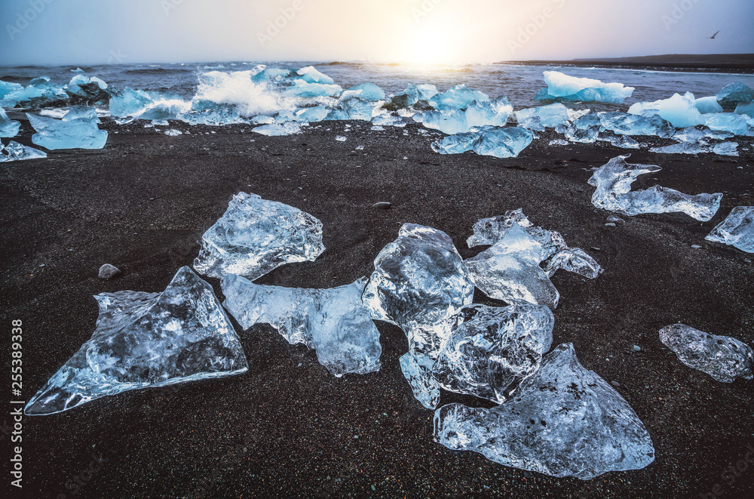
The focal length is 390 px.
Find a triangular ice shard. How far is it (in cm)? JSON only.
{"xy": [146, 345], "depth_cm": 92.5}
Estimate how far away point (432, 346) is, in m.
0.974
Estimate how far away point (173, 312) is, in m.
0.963
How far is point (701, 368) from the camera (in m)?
0.975
